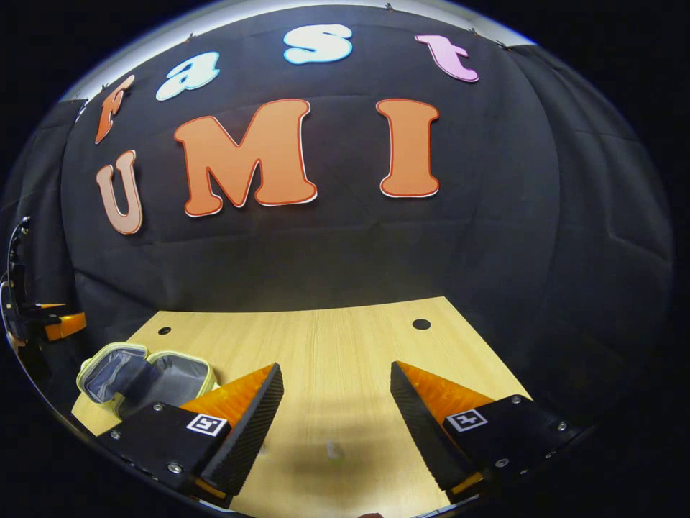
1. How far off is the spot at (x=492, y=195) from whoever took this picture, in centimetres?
55.5 cm.
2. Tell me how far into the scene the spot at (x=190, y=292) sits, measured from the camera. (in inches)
25.4 in.
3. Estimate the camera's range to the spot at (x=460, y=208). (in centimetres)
57.6 cm.
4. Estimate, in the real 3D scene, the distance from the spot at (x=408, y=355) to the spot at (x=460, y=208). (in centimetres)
45.5 cm.
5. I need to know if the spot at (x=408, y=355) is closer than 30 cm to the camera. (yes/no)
No.
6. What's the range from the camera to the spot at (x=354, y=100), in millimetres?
422 mm.
